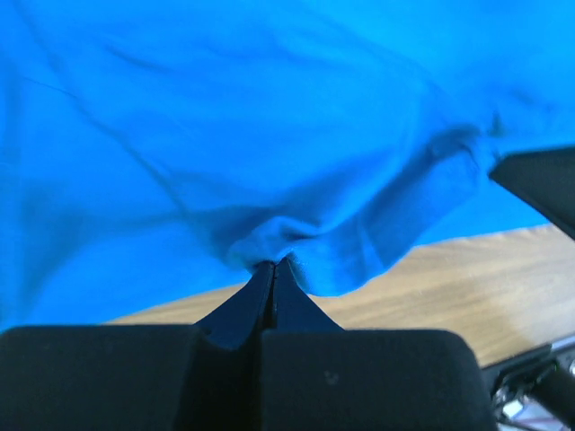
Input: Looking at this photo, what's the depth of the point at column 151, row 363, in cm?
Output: Approximately 3.1 cm.
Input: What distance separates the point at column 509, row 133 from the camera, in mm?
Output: Approximately 217 mm.
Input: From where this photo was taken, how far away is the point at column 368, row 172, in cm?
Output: Approximately 18.5 cm.
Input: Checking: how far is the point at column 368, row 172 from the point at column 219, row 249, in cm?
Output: Approximately 8.6 cm.
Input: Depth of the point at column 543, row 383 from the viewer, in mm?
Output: Approximately 469 mm.
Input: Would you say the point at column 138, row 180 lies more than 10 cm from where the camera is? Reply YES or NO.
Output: YES.
